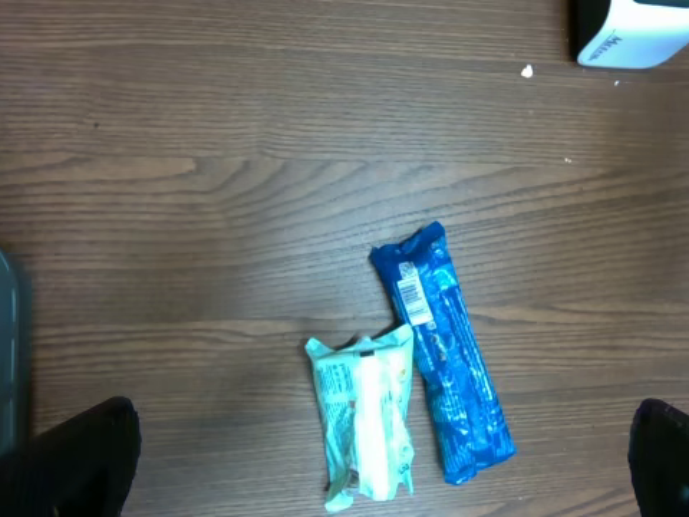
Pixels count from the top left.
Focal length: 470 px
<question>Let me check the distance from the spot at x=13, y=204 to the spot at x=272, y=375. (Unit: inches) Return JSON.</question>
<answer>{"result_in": 8.6}</answer>
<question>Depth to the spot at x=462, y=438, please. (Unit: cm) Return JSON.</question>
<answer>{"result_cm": 34.5}</answer>
